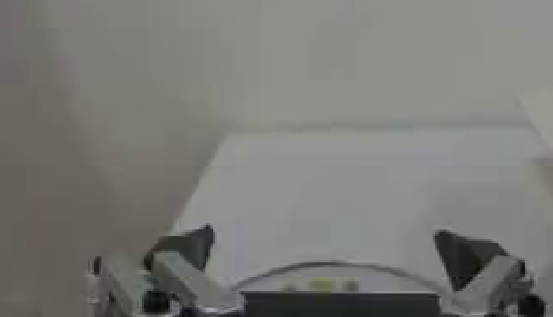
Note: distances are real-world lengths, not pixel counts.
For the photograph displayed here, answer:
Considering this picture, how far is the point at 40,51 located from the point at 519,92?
675 millimetres

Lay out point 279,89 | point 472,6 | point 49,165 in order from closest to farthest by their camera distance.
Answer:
point 472,6, point 279,89, point 49,165

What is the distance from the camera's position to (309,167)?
28.64 inches

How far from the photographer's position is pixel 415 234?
587mm

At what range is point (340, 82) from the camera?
2.513 feet

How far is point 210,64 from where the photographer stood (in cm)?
79.5

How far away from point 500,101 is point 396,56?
14.8 centimetres

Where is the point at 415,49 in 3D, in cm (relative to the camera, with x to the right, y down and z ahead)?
(17.9, -14.1, 71.8)

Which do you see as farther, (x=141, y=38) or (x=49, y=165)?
(x=49, y=165)

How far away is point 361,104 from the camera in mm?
777

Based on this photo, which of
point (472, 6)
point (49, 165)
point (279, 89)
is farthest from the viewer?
point (49, 165)

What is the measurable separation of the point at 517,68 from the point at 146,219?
625 millimetres

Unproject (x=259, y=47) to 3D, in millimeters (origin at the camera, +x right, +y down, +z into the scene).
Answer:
(-23, -151, 764)

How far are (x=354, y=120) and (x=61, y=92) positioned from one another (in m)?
0.445

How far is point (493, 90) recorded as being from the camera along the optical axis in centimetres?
72.5

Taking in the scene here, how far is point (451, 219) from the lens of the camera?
1.962 ft

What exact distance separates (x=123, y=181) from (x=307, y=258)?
1.500 feet

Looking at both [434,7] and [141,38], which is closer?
[434,7]

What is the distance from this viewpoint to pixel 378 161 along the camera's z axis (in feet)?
2.339

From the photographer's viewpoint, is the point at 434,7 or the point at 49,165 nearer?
the point at 434,7

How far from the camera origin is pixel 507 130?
723 millimetres

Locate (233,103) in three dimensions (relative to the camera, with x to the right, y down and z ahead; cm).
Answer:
(-6.1, -8.1, 81.9)

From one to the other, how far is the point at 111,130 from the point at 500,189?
0.571 m
